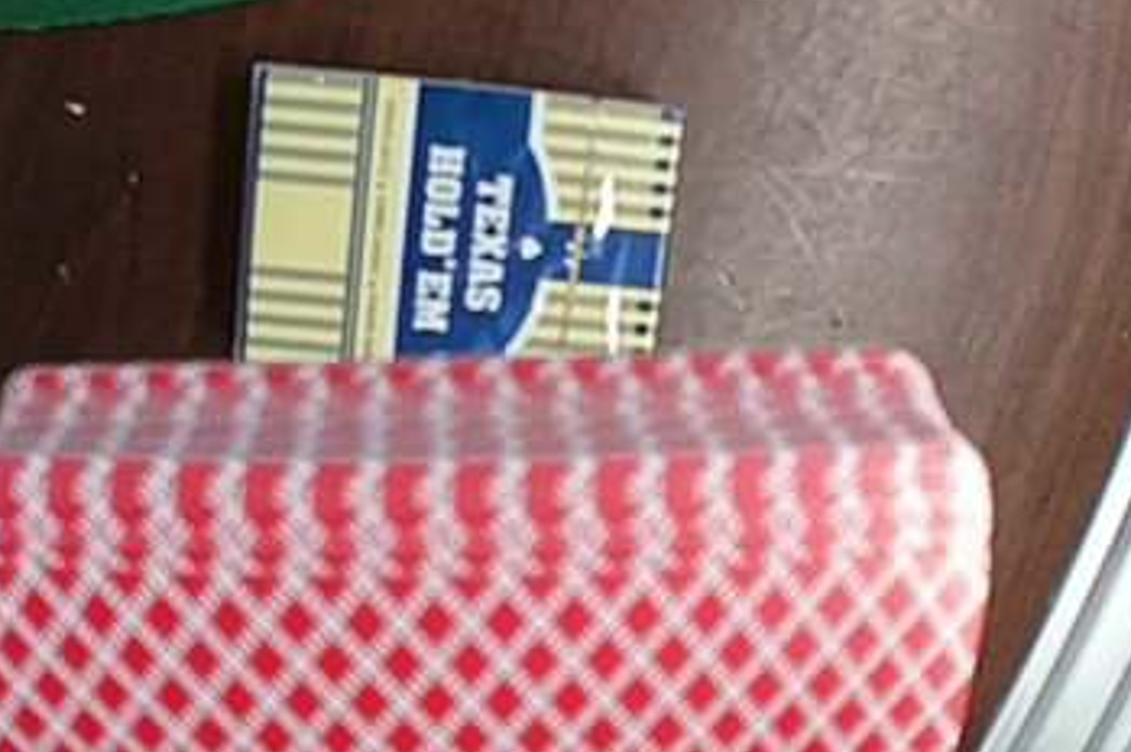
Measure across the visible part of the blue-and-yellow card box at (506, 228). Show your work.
True size ≈ 8.9 cm
Edge pixels: (252, 212), (669, 239)
Apparent size = √((669 − 252)² + (239 − 212)²) = 418 px
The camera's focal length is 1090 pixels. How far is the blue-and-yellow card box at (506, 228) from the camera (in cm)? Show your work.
Distance = focal length × true size / apparent size = 1090 × 8.9 / 418 = 23.2 cm
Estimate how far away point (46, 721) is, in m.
0.059
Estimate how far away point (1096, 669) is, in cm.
27.6
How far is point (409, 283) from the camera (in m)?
0.230
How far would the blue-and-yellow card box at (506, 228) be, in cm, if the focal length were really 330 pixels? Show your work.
Distance = focal length × true size / apparent size = 330 × 8.9 / 418 = 7.0 cm
